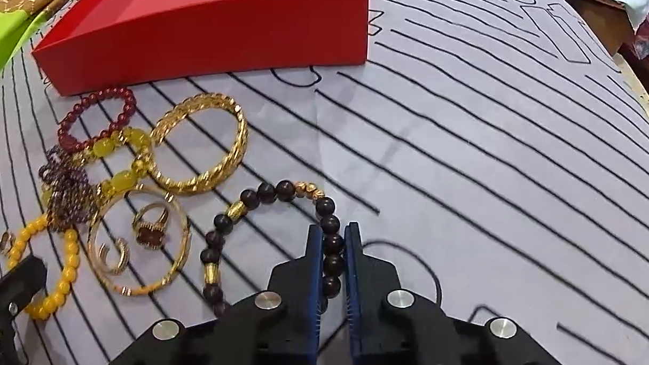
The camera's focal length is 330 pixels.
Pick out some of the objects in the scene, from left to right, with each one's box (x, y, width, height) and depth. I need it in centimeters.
- red bead bracelet: [58, 87, 78, 66]; 16.5 cm
- thin gold bangle: [87, 183, 103, 113]; 12.4 cm
- gold ring: [91, 238, 38, 37]; 12.4 cm
- gold ring: [131, 201, 39, 49]; 12.5 cm

